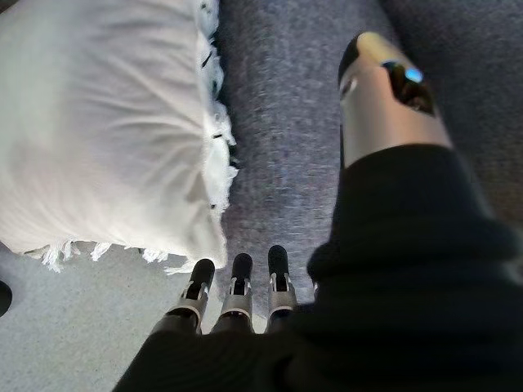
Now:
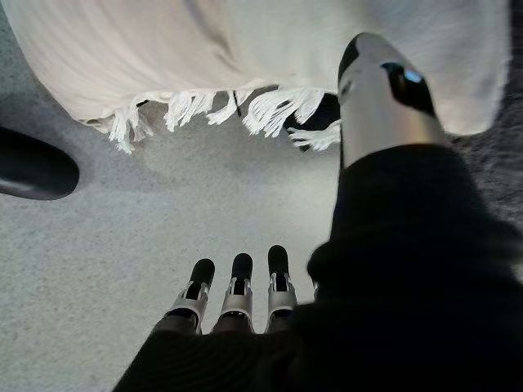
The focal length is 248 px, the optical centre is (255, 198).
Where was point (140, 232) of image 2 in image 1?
[64, 337]
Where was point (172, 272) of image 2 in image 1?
[94, 371]
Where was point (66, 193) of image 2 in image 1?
[1, 313]
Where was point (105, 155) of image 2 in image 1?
[36, 277]
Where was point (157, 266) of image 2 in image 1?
[80, 367]
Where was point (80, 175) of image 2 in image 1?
[13, 296]
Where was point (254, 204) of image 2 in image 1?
[171, 293]
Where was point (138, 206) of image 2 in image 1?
[63, 314]
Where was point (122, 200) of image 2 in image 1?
[49, 311]
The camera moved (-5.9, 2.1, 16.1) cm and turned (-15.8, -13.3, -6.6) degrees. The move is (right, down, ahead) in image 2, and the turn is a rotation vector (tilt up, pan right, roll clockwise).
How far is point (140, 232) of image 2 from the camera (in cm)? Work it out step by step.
Same point in image 1: (64, 337)
Lens distortion: small
Corrected for the turn = (64, 337) rotated by (15.8, 13.3, 6.6) degrees = (147, 231)
Shift in x = 147 - 140 = 7 px, too small to triangulate
Estimated depth ≈ 34.5 cm
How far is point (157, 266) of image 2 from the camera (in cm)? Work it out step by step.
Same point in image 1: (80, 367)
Lens distortion: small
Corrected for the turn = (80, 367) rotated by (15.8, 13.3, 6.6) degrees = (159, 255)
Shift in y = 255 - 266 = -11 px
Pixels from centre = 255 - 198 = 57 px
Depth = (focal length * move down - pixels from centre * move ahead) / shift = (248 * 2.1 - 57 * 16.1) / (-11) = (520.8 - 917.7) / (-11) = -396.9 / (-11) = 36.1 cm
